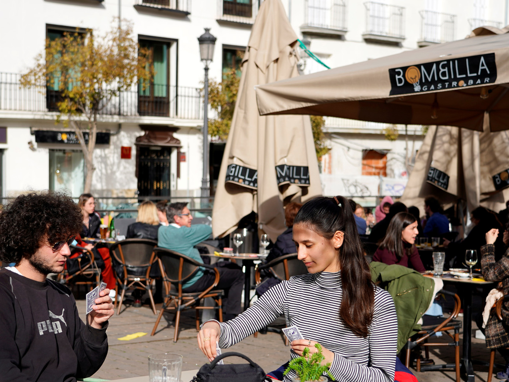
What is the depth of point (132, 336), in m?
7.387
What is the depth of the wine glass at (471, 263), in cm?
625.8
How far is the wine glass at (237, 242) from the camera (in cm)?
787.1
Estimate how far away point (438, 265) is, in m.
6.297
